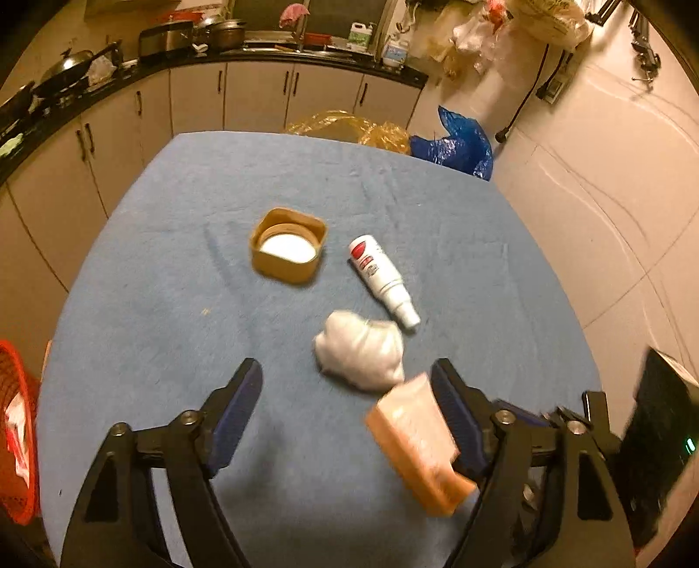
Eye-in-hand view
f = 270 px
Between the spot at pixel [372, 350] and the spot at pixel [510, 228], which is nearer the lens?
spot at pixel [372, 350]
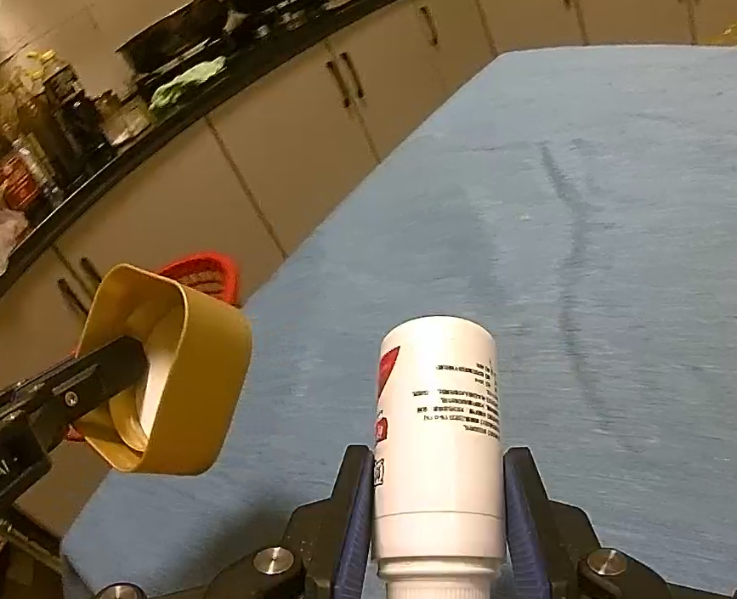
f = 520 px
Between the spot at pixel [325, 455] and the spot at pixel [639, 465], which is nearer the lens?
spot at pixel [639, 465]
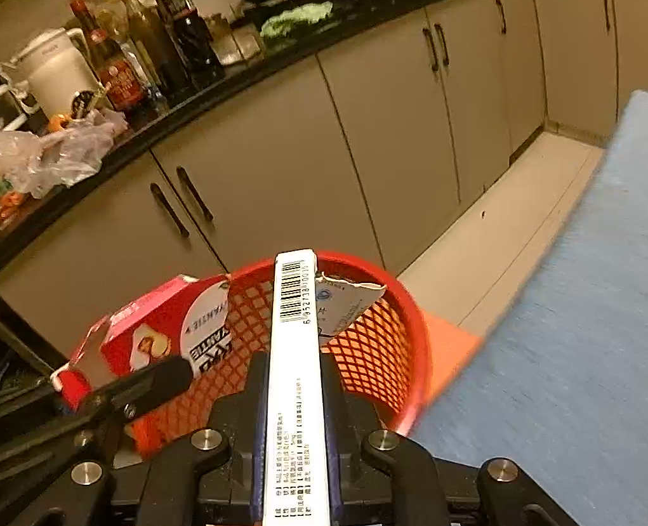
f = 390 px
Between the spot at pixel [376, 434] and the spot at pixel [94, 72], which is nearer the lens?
spot at pixel [376, 434]
